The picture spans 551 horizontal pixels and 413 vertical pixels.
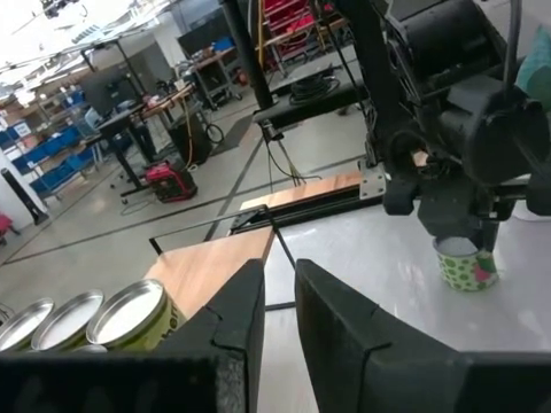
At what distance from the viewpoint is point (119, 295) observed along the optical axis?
303mm

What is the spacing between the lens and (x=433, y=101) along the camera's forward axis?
0.333 metres

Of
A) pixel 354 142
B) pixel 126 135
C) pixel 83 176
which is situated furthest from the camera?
pixel 83 176

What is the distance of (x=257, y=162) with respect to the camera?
3.828m

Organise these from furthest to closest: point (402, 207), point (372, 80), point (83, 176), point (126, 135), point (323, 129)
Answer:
point (83, 176)
point (126, 135)
point (323, 129)
point (372, 80)
point (402, 207)

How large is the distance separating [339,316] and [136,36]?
5.827 metres

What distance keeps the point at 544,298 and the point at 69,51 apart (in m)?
5.900

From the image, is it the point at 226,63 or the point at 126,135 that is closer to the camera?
the point at 126,135

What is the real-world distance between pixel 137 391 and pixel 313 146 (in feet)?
11.710

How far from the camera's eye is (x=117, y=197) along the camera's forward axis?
482.1cm

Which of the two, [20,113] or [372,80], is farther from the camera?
[20,113]

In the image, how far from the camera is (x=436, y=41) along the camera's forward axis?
329mm

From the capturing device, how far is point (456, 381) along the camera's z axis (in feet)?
0.127

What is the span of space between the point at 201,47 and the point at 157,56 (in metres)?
0.628

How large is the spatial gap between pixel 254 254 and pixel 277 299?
0.166 metres

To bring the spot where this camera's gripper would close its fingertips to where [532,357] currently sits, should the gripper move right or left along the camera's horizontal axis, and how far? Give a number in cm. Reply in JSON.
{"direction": "right", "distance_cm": 2.4}

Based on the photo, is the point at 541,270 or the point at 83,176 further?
the point at 83,176

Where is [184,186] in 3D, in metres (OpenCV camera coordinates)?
(-0.953, -0.208, 3.802)

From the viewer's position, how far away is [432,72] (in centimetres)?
33.9

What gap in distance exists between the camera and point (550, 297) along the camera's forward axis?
1.411 ft

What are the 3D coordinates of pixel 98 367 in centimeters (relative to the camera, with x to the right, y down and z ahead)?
(-1.7, 1.5, 3.4)

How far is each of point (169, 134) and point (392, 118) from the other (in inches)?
167.97

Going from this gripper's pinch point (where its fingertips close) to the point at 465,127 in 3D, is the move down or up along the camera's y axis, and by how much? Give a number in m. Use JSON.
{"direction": "up", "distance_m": 0.080}

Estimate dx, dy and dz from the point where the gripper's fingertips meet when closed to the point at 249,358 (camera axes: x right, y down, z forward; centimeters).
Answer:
(-0.5, 0.5, -4.8)

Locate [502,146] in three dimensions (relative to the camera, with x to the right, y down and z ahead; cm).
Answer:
(16.7, -4.5, 28.7)

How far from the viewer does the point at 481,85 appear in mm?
297

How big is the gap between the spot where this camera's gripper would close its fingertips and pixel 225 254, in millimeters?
395
